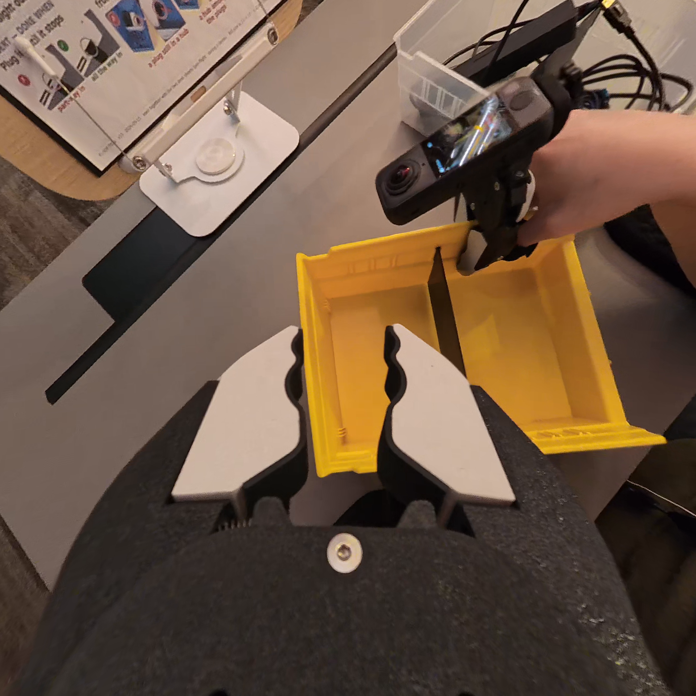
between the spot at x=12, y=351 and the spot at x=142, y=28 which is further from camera spot at x=12, y=351
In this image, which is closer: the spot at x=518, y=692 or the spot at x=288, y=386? spot at x=518, y=692
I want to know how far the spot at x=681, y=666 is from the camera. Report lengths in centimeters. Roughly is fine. 26
